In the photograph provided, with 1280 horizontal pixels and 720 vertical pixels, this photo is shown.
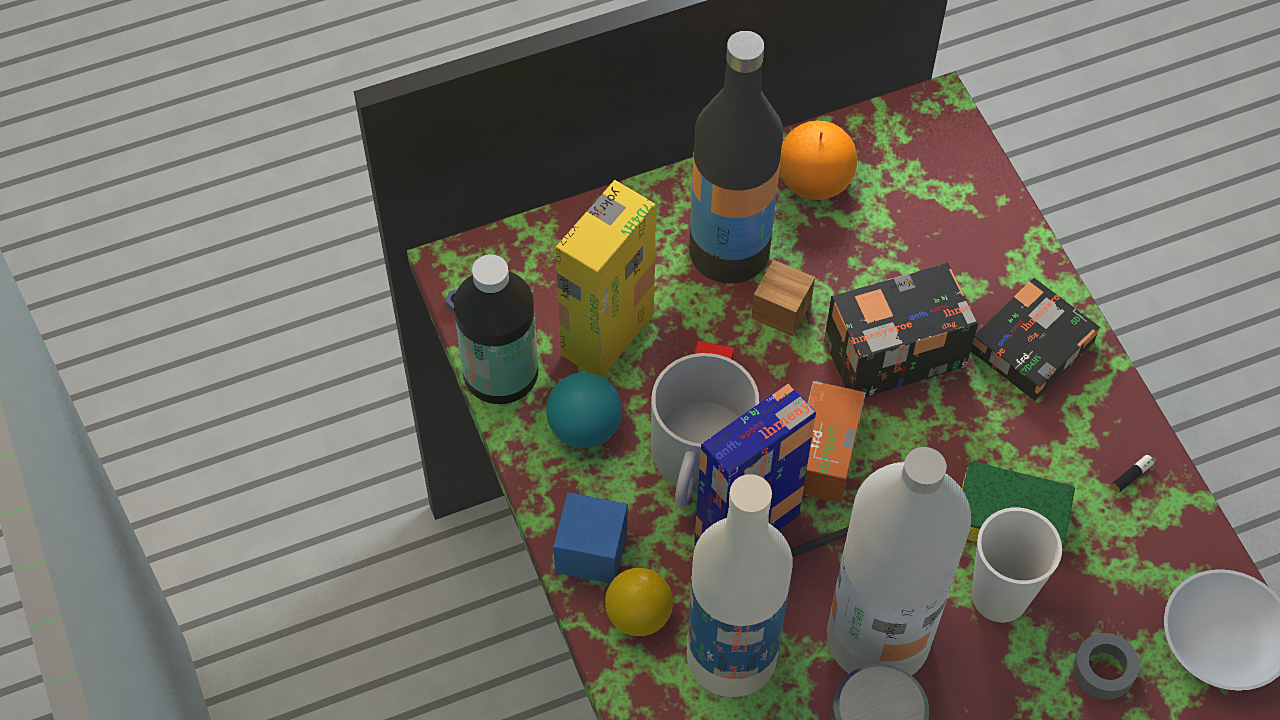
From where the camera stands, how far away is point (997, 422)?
184.0cm

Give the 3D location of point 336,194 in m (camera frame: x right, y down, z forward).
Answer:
(-0.409, -0.223, 2.776)

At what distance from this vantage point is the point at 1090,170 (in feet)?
9.199

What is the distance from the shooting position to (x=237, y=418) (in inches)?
102.40

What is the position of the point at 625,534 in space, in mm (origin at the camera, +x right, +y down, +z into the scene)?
(-12, 150, 1771)

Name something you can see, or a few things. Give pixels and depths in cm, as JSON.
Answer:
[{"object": "ball", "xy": [639, 601], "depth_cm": 169.1}, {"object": "box", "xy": [606, 278], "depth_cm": 173.2}]

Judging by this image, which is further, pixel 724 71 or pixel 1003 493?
pixel 724 71

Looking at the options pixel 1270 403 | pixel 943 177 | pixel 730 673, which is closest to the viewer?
pixel 730 673

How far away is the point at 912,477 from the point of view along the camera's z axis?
4.799 feet

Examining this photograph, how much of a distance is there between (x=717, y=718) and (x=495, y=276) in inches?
16.13

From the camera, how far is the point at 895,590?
61.08 inches

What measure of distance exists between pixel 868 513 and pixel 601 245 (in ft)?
1.156

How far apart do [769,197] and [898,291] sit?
0.141 metres

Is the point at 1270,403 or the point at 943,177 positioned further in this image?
the point at 1270,403

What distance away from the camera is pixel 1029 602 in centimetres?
171.1

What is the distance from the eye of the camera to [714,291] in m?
1.909

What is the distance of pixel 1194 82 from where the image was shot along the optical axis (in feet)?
9.454

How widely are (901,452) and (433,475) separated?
0.775 metres
